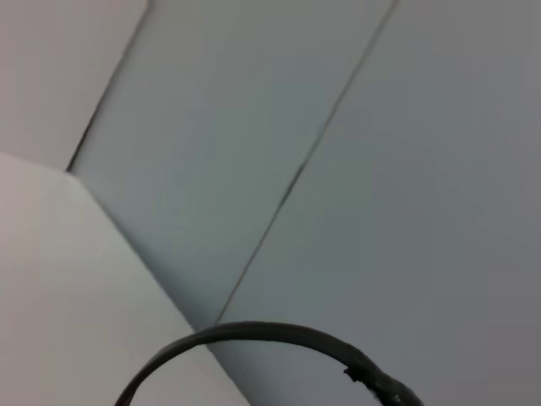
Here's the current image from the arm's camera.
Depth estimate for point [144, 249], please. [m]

Somewhere near 0.65m.

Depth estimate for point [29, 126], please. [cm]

Roughly 72cm from the viewpoint.

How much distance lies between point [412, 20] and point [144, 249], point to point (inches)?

Just about 16in.

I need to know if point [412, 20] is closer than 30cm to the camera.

No.

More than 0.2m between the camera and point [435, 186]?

Yes.

